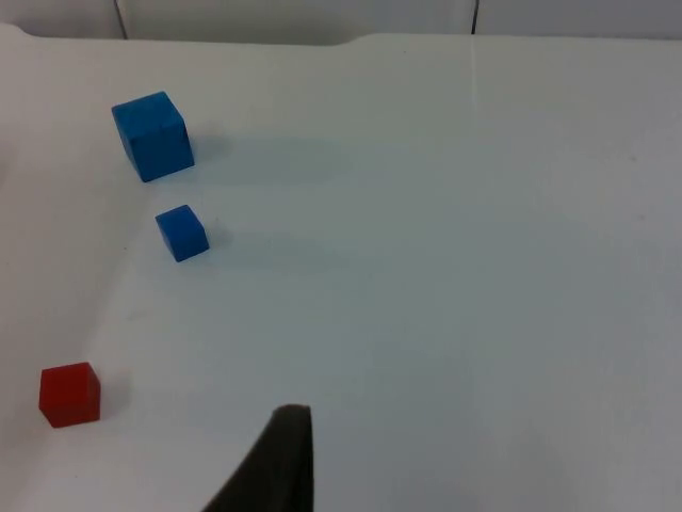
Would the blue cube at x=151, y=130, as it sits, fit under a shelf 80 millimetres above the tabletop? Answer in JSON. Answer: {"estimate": true}
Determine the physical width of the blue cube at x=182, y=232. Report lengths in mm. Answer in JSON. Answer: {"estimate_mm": 31}
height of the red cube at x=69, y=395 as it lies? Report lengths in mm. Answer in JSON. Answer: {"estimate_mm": 29}
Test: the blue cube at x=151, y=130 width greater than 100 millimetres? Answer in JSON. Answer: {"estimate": false}
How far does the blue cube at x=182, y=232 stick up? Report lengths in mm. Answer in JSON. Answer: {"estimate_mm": 28}
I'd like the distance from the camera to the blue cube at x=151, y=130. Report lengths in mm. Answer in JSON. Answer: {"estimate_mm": 541}
